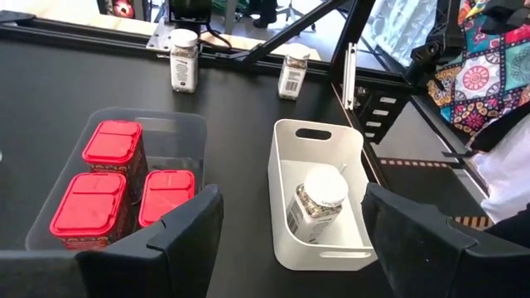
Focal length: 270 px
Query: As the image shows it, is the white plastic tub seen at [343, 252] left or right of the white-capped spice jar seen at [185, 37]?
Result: right
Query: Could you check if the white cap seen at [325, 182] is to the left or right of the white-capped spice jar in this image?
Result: right
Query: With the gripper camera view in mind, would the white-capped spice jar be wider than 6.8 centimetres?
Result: nope
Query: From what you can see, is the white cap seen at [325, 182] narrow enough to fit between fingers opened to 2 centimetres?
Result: nope
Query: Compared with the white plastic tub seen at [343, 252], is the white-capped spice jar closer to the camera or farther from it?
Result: farther
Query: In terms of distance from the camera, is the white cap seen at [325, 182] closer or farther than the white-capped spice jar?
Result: closer
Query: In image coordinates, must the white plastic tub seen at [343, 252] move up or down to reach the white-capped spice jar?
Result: up
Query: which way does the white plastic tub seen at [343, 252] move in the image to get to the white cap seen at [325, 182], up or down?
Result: up
